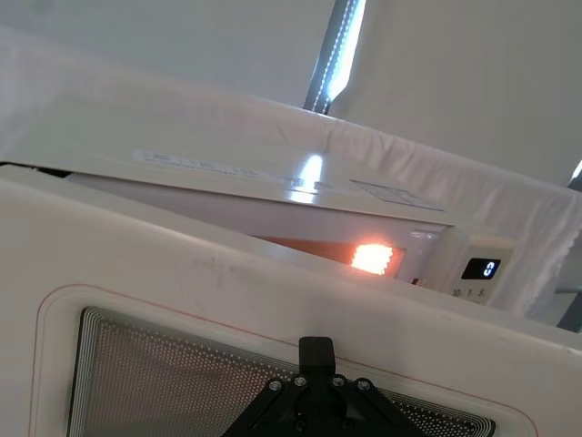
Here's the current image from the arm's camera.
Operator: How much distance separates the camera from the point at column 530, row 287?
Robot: Roughly 120.8 centimetres from the viewpoint.
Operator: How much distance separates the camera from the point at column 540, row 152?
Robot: Roughly 111.6 centimetres from the viewpoint.
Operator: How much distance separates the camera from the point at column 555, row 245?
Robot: Roughly 114.5 centimetres from the viewpoint.
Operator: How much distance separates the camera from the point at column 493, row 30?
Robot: Roughly 88.1 centimetres from the viewpoint.
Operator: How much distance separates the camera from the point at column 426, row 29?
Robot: Roughly 82.7 centimetres from the viewpoint.
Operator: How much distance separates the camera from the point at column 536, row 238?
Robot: Roughly 108.5 centimetres from the viewpoint.
